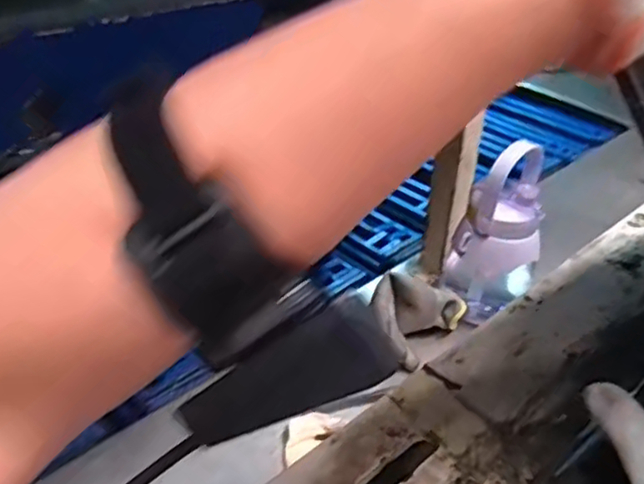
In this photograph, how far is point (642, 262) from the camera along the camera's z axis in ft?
2.17

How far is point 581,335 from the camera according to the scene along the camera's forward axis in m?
0.56

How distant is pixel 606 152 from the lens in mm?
1249

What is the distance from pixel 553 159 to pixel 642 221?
520mm

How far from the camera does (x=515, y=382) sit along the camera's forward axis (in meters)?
0.51

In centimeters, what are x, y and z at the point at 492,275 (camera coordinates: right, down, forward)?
(22.9, 4.5, 84.2)

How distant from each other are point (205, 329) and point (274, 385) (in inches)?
1.16

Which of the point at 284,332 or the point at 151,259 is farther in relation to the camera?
the point at 284,332

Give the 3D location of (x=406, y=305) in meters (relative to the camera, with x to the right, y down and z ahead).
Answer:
(0.100, 0.074, 0.742)

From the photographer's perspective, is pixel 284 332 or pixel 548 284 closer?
pixel 284 332

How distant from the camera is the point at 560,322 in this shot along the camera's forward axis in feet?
1.88

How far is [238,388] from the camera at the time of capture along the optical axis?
0.652ft

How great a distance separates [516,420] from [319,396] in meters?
0.33

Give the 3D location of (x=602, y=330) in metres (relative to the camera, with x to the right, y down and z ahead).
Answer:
(0.250, 0.079, 0.560)

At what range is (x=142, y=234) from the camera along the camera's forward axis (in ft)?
0.56

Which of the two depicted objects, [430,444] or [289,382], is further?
[430,444]

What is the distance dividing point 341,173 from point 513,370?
0.39 meters

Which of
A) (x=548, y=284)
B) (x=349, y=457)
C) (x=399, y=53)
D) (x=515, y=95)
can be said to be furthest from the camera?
(x=515, y=95)

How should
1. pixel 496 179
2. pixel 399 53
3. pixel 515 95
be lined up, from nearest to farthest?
1. pixel 399 53
2. pixel 496 179
3. pixel 515 95

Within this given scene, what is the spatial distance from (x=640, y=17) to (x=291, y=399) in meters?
0.14

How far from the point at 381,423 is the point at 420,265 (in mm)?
436

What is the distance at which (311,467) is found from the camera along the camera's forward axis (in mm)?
434

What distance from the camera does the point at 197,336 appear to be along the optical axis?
18.8cm
